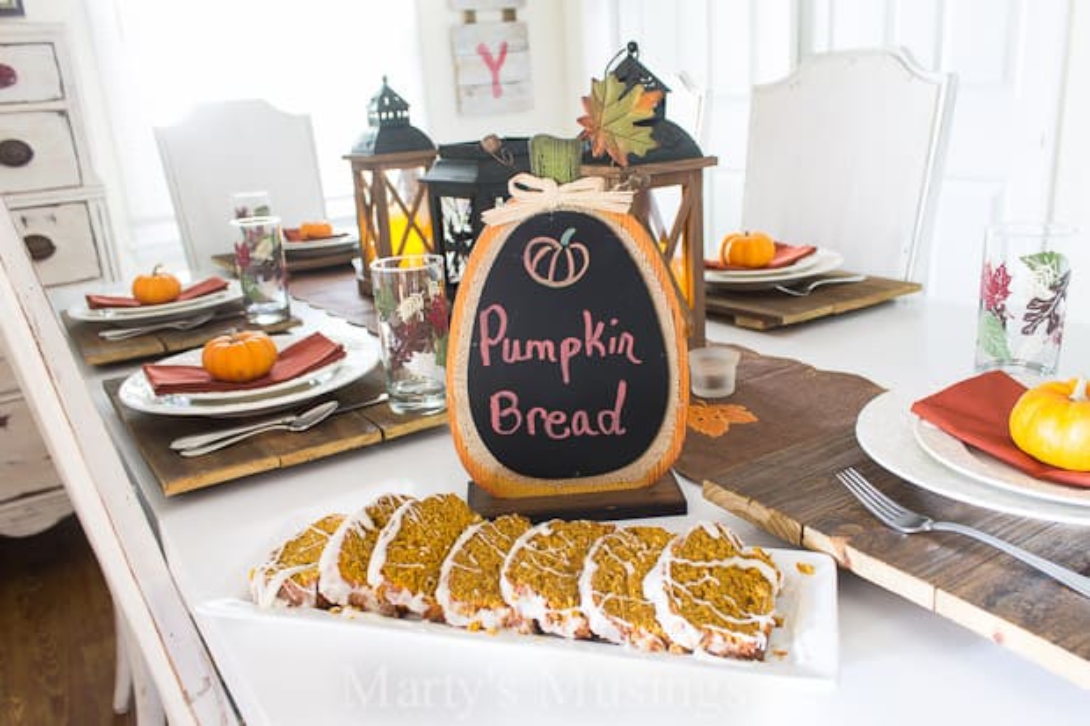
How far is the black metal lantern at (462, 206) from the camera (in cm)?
131.6
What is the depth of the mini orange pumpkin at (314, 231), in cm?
204.7
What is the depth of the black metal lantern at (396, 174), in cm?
154.0
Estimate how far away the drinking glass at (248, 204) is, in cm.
178.5
